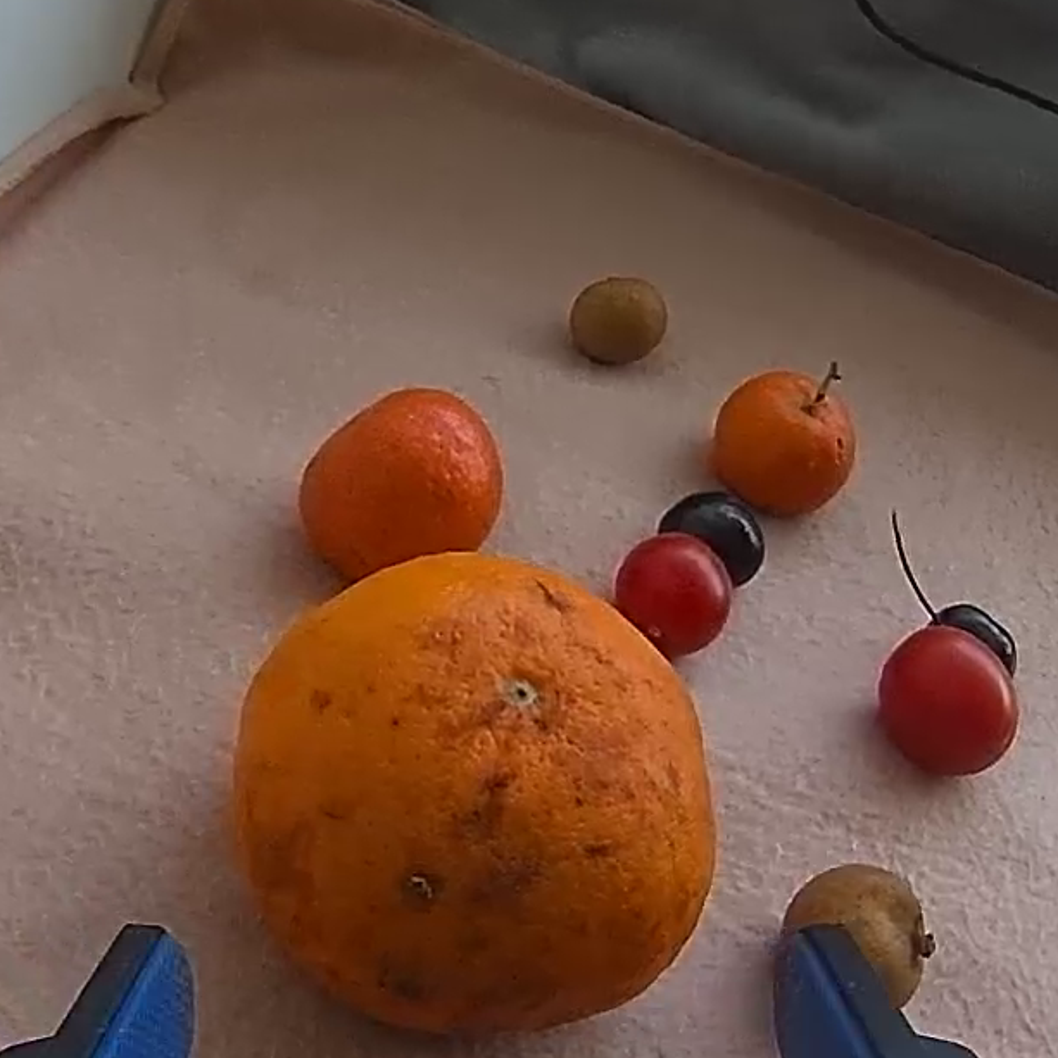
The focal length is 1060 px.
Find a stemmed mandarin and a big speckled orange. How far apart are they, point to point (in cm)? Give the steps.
Stemmed mandarin: pixel (784, 444), depth ≈ 25.3 cm
Big speckled orange: pixel (473, 789), depth ≈ 13.6 cm
Difference in the image plane ≈ 10.3 cm
Depth difference = 25.3 - 13.6 = 11.7 cm
Straight-line distance = sqrt(difference in the image plane^2 + depth difference^2) = sqrt(10.3^2 + 11.7^2) = 15.6 cm
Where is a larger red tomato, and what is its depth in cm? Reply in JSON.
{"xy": [948, 698], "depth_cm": 21.3}
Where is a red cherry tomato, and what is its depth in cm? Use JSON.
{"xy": [675, 594], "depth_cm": 21.7}
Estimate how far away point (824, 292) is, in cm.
34.6
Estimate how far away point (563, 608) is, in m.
0.155
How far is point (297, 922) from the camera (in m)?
0.142
